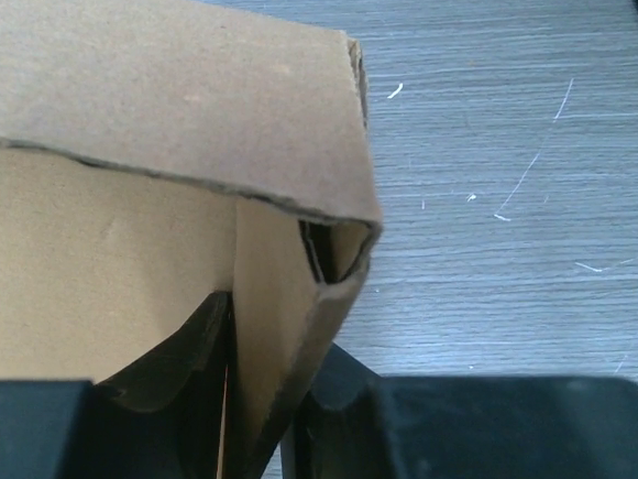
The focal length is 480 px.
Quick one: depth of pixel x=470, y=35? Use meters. 0.289
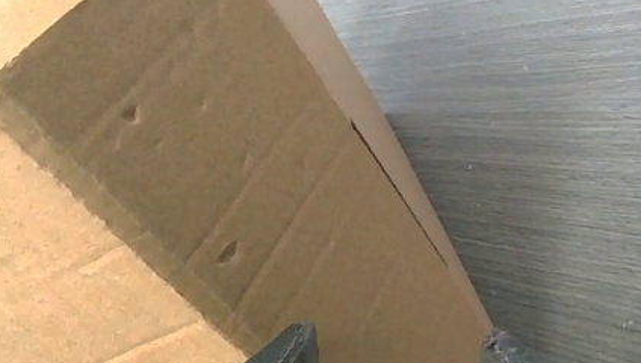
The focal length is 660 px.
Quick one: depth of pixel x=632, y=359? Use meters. 0.239
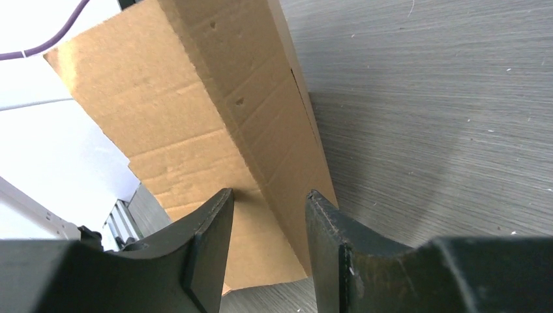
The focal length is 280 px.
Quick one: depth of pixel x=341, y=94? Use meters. 0.390
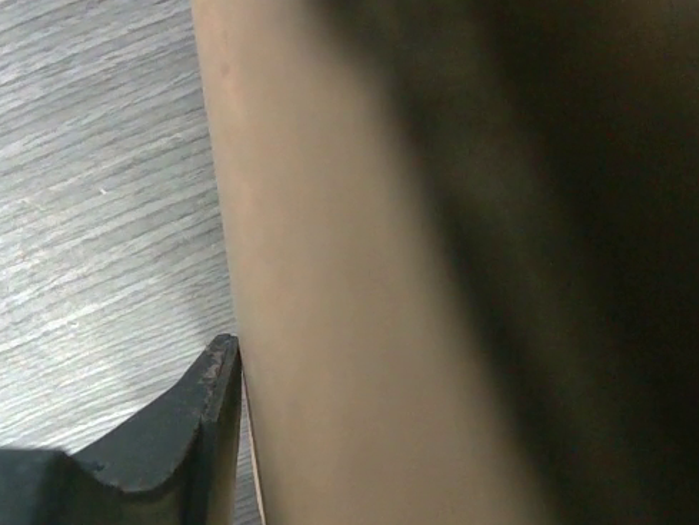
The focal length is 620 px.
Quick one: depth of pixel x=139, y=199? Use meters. 0.171
